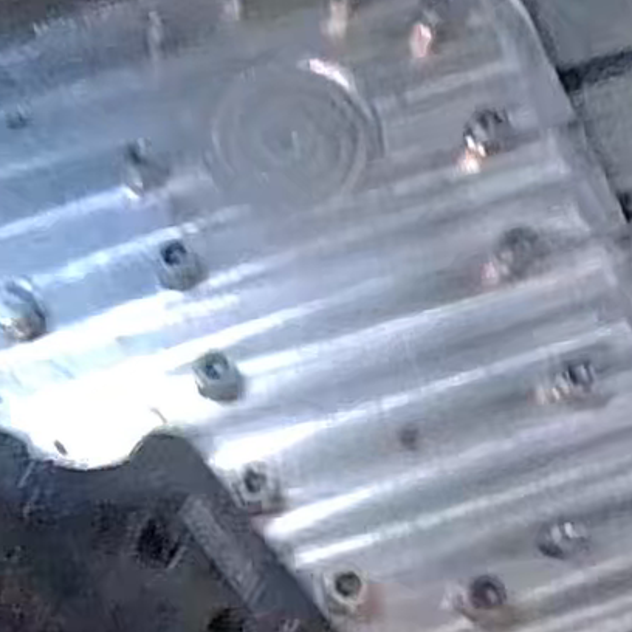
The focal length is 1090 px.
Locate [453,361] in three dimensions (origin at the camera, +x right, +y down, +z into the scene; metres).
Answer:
(0.081, 0.028, 0.663)

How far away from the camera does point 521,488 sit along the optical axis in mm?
636

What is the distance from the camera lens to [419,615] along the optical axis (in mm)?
609

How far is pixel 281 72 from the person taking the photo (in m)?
0.723

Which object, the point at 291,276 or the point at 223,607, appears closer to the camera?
the point at 223,607

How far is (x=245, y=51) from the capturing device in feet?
2.376

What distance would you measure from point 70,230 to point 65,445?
0.462 feet

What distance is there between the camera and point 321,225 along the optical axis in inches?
27.27

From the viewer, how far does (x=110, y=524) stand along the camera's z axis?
38.0 centimetres

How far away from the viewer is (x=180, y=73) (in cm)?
71.5

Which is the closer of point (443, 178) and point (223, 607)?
point (223, 607)

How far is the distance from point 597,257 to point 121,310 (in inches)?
11.43

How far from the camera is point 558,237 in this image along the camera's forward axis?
0.682 meters

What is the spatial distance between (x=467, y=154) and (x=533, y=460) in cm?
20.1

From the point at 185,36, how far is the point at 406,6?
0.148 meters

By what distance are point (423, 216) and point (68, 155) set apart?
8.91 inches

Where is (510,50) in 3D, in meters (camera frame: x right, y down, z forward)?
(0.126, -0.173, 0.743)

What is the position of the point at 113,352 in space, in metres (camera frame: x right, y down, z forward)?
(-0.121, 0.022, 0.645)

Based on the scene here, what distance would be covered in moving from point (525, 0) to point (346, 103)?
0.470ft

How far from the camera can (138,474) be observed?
0.380 metres
